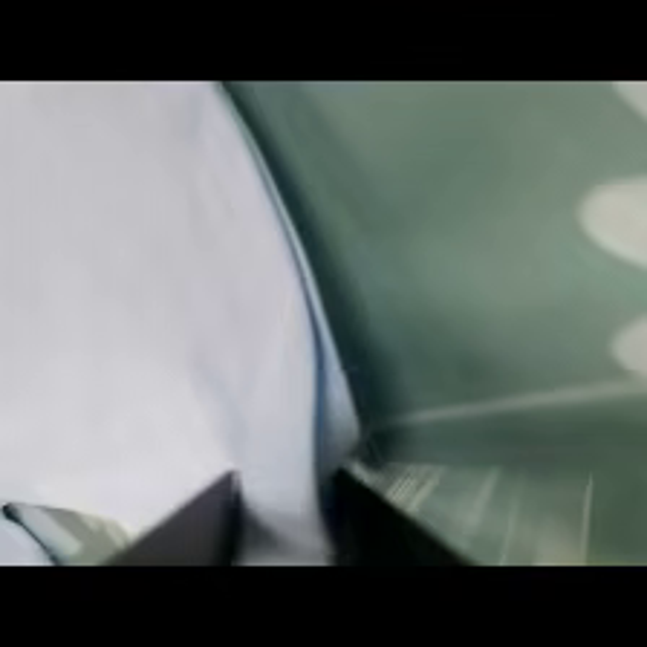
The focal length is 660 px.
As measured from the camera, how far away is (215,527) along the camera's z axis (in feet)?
0.500
